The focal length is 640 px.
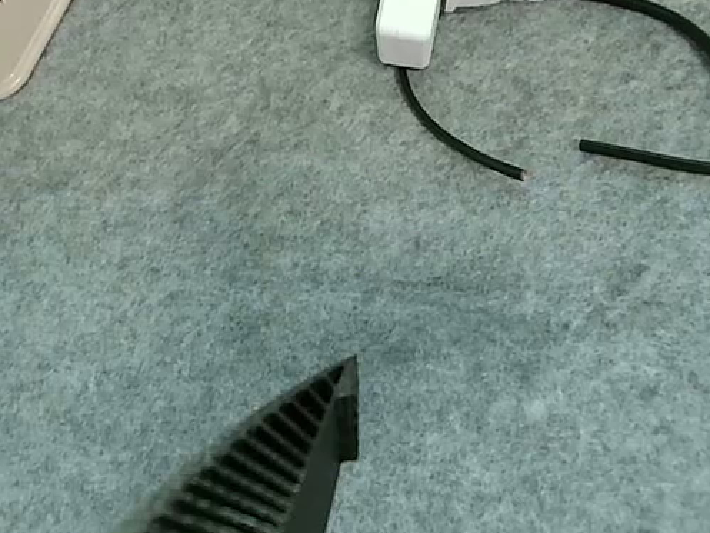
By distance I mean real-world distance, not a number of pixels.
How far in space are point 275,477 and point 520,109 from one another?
7.21 inches

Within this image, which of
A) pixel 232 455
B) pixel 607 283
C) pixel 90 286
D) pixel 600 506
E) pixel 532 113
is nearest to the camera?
pixel 232 455

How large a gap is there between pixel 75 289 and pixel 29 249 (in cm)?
3.8

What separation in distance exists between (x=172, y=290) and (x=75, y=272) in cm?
5.3

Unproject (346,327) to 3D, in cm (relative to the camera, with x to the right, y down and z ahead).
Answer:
(-0.3, 2.2, 23.1)

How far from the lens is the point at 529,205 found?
22.3 centimetres

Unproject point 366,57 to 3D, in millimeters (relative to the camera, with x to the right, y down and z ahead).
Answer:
(5, -88, 274)

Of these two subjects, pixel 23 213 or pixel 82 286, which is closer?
pixel 82 286

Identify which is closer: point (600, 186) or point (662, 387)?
point (662, 387)

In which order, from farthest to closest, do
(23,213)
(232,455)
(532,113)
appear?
1. (23,213)
2. (532,113)
3. (232,455)

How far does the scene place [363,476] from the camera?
20.9cm

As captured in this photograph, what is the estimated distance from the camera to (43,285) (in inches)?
11.48

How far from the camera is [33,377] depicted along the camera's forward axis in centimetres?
27.4

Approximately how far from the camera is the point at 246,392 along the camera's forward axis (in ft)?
0.775

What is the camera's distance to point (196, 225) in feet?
0.896

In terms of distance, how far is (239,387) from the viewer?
238 mm

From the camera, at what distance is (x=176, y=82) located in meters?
0.310

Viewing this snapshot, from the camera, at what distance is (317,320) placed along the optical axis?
23.6 cm

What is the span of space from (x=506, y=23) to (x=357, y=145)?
0.247 feet

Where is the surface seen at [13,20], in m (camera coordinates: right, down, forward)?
(-0.173, -0.124, 0.339)

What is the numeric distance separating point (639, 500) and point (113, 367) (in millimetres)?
196

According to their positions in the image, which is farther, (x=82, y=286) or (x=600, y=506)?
(x=82, y=286)

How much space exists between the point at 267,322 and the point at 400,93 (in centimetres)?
10.5
